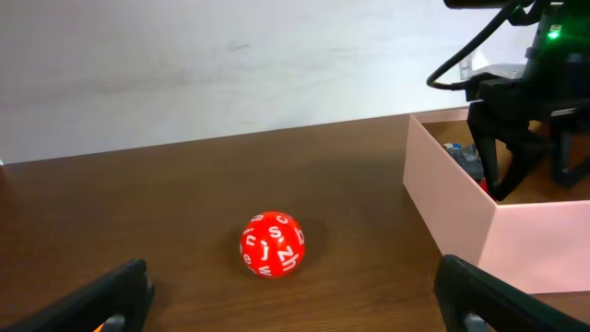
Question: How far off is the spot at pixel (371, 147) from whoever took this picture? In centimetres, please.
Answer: 52.7 centimetres.

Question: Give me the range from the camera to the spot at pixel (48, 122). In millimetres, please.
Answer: 582 millimetres.

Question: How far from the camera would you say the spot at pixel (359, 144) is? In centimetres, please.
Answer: 54.2 centimetres.

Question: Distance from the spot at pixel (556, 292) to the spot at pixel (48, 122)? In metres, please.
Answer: 0.808 metres.

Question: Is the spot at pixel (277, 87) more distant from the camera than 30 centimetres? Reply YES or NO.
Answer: YES.

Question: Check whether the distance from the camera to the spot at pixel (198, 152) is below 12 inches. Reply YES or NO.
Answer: NO.

